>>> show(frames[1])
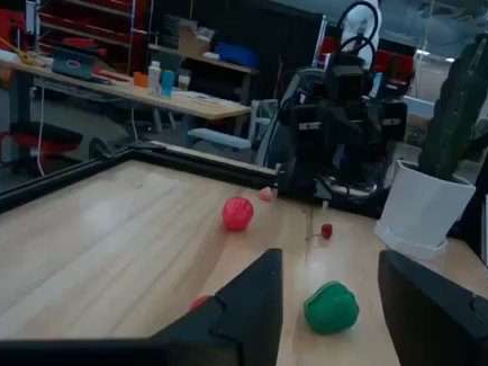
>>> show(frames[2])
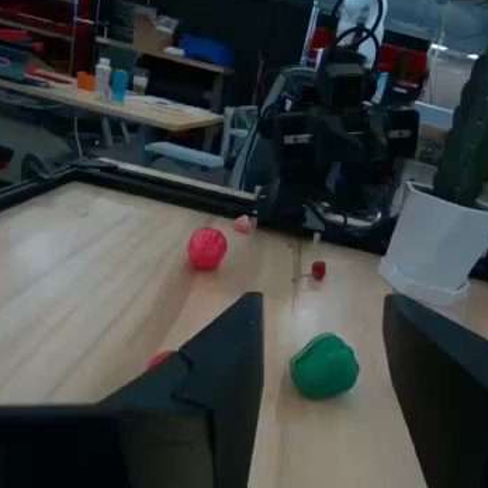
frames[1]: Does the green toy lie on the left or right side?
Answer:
right
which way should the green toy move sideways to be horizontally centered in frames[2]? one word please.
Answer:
left
